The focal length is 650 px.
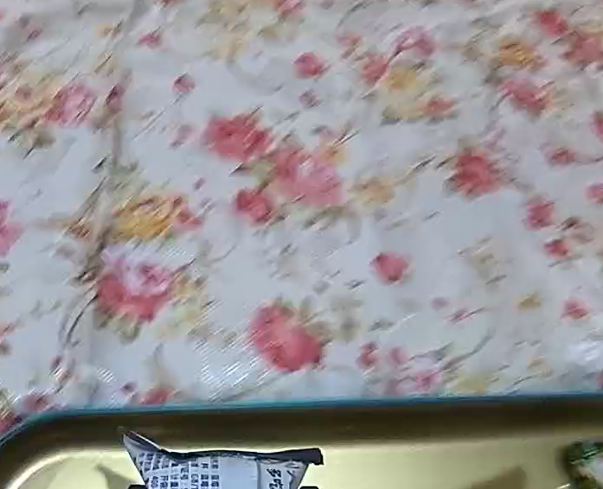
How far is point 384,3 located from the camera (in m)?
0.344

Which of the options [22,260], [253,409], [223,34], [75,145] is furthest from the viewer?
[223,34]

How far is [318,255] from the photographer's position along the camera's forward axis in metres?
0.251

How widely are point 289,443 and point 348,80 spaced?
0.174 meters

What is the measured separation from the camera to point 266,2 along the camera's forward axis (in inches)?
12.78

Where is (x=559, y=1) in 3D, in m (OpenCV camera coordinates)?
(0.176, -0.170, 0.392)

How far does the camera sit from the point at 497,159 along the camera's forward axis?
0.986ft

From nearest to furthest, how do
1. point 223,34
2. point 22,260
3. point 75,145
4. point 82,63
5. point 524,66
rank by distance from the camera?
point 22,260 → point 75,145 → point 82,63 → point 223,34 → point 524,66

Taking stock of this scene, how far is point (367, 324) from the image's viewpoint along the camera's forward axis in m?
0.240

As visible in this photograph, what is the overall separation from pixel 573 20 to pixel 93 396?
0.370 m

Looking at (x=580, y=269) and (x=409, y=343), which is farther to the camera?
(x=580, y=269)

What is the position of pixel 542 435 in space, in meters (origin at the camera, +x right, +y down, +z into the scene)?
(0.103, 0.076, 0.250)

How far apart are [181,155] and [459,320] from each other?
0.428ft

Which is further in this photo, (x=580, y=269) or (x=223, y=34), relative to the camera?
(x=223, y=34)

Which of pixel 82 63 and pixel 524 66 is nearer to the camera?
pixel 82 63

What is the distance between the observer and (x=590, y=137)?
0.328m

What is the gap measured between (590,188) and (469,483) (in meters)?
0.164

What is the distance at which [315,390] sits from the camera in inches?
8.77

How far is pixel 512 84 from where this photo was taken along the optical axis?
0.333 meters

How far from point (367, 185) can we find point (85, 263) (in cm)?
12.1

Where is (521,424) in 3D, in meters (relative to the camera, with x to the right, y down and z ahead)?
(0.091, 0.070, 0.246)

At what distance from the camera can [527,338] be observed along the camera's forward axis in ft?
0.822

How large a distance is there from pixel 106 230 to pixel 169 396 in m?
0.069
